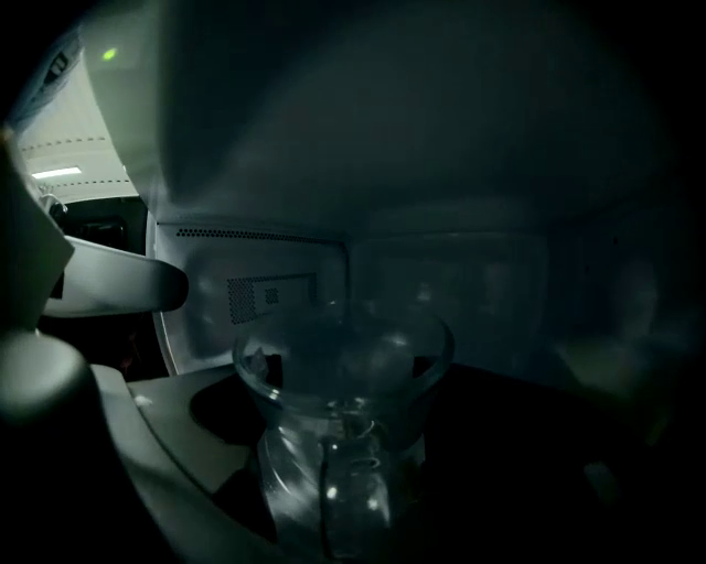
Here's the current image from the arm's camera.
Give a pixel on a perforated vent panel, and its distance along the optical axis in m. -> (259, 295), 0.195 meters
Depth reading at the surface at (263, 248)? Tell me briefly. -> The surface at (263, 248) lies at roughly 0.178 meters from the camera.
